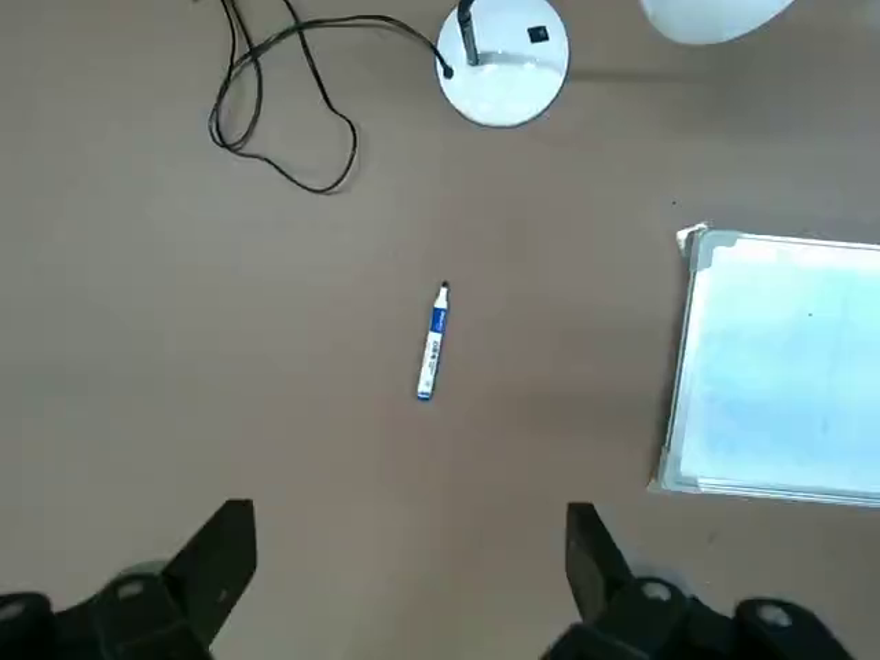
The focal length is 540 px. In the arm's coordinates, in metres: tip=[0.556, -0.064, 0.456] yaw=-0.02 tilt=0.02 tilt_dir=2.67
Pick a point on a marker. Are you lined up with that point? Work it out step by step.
Marker: pixel (442, 305)
Where the gripper would land: (449, 335)
Gap right in the picture ≈ -0.008 m
Gap up in the picture ≈ 0.034 m
Picture right, in the arm's axes = (cos(yaw), sin(yaw)) = (cos(-0.02), sin(-0.02)) = (1.000, -0.020)
Picture up, in the arm's axes = (-sin(yaw), cos(yaw)) = (0.020, 1.000)
Move = gap right × picture right + gap up × picture up = -0.008 × (1.000, -0.020) + 0.034 × (0.020, 1.000) = (-0.007, 0.034) m
New position = tip + move = (0.556, -0.064) + (-0.007, 0.034) = (0.549, -0.030) m
Length of the move = √((-0.007)² + 0.034²) = 0.035 m
Lined up (within 0.02 m)? 0.035 ≥ 0.02, so no
